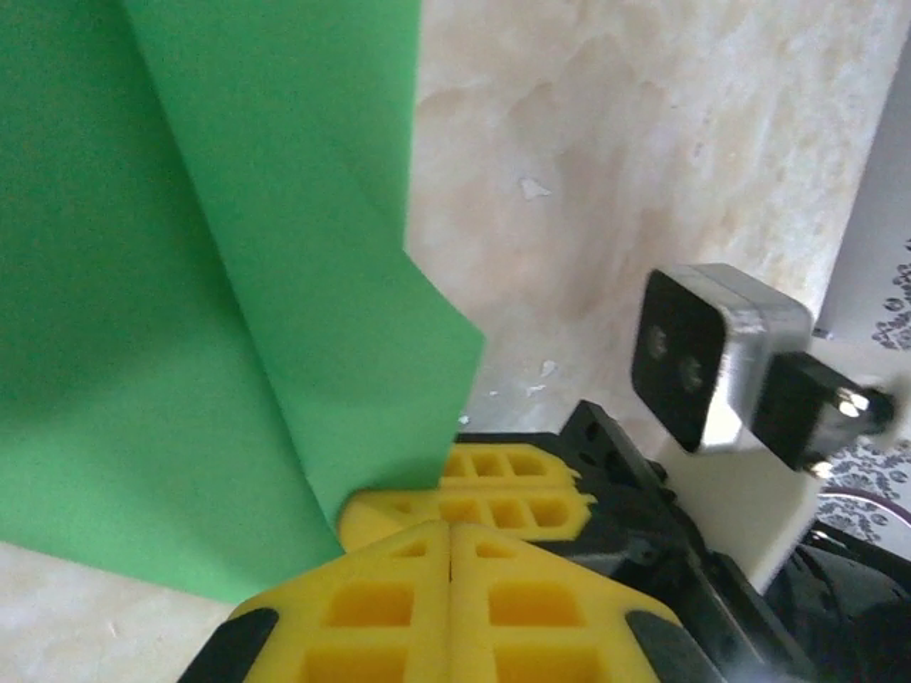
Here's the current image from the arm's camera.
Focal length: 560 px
- How far do the fingertips need to slide left or right to match up with the sheet seen at (214, 285), in inches? Leave out the unit. Use signs: + is left.
= 1.9
- How far in the gripper's pointing direction does the sheet seen at (214, 285) lie beyond the fingertips, in inches? Leave out the unit.
= 1.5
